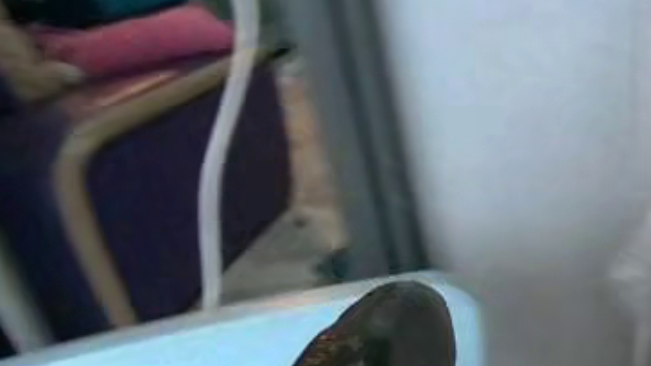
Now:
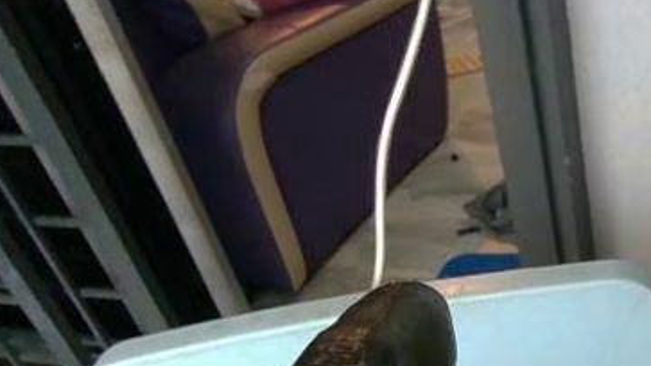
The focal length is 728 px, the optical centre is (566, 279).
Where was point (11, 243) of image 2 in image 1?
out of view
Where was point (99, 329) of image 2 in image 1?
out of view
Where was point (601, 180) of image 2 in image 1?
[445, 233]
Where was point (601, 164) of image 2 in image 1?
[444, 217]
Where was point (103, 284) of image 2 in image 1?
out of view
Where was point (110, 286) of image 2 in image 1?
out of view
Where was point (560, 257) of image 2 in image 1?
hidden
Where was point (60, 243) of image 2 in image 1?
out of view
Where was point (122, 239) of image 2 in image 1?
out of view
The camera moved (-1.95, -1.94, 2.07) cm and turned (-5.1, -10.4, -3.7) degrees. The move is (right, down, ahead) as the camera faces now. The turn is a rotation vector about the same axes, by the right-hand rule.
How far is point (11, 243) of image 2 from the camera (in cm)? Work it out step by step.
Match in image 1: out of view, so can't triangulate
Estimated depth: about 100.4 cm
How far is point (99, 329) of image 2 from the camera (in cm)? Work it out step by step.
Match in image 1: out of view, so can't triangulate
Estimated depth: about 110.9 cm
